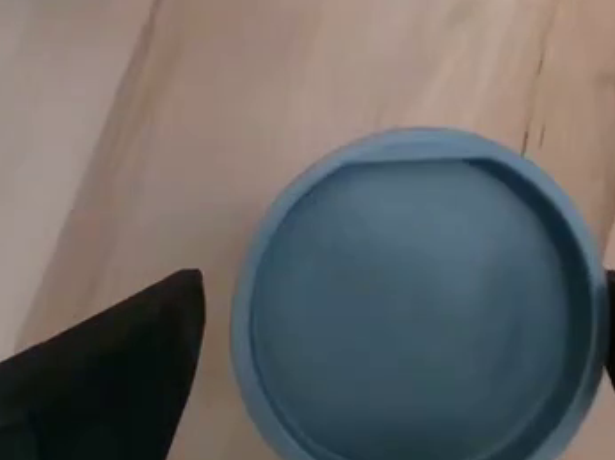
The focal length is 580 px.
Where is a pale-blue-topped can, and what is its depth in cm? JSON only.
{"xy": [418, 315], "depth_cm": 10.2}
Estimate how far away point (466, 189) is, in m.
0.102
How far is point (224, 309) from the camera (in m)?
0.148
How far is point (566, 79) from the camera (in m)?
0.163
